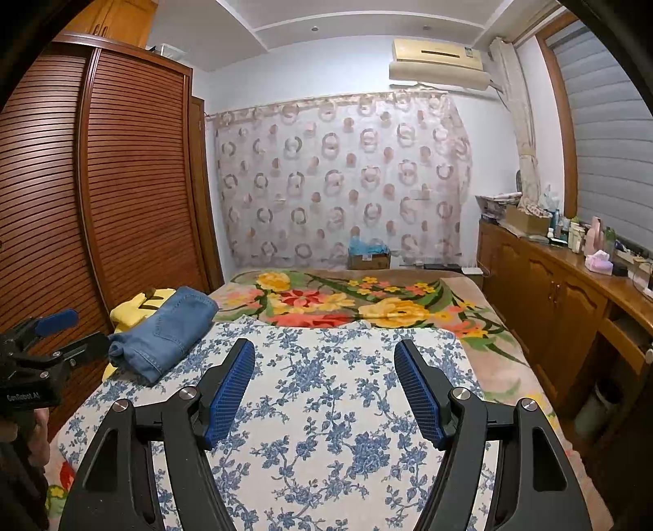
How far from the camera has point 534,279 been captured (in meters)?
1.132

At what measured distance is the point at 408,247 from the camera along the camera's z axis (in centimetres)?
202.9

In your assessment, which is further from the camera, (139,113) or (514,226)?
(514,226)

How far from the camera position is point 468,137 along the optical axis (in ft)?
5.322

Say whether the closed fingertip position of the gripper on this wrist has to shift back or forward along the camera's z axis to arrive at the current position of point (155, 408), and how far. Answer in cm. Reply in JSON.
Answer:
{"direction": "back", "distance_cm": 5.3}

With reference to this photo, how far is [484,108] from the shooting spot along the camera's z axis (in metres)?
1.483

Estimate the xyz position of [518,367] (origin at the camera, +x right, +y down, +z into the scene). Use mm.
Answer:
(629, 284, 608)

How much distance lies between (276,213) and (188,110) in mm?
1183

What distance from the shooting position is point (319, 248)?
213.6 cm

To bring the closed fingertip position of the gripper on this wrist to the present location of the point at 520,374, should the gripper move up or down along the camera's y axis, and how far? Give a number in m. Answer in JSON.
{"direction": "down", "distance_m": 0.260}

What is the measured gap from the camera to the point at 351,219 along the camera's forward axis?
202.3 centimetres

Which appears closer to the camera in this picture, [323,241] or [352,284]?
[352,284]

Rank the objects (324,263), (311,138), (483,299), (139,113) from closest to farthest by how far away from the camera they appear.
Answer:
1. (139,113)
2. (483,299)
3. (311,138)
4. (324,263)

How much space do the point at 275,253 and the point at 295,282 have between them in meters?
0.893

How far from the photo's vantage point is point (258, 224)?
6.980ft

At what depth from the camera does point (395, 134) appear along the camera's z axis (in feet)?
5.648

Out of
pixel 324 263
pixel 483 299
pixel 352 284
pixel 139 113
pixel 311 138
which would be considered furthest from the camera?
pixel 324 263

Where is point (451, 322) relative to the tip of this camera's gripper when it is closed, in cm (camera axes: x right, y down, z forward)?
(50.7, 13.3, 78.9)

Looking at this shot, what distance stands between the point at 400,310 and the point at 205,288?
102.1 cm

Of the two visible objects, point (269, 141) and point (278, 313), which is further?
point (269, 141)

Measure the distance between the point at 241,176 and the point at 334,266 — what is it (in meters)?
1.131

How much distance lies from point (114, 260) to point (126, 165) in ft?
1.228

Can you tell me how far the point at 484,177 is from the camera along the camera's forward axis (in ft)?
5.651

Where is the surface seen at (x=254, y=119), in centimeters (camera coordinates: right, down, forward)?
(-59.5, -137.3, 179.0)

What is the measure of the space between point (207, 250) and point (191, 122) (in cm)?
75.3

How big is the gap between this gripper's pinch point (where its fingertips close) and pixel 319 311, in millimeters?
960

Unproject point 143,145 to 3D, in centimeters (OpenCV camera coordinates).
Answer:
(-75.9, -56.7, 75.1)
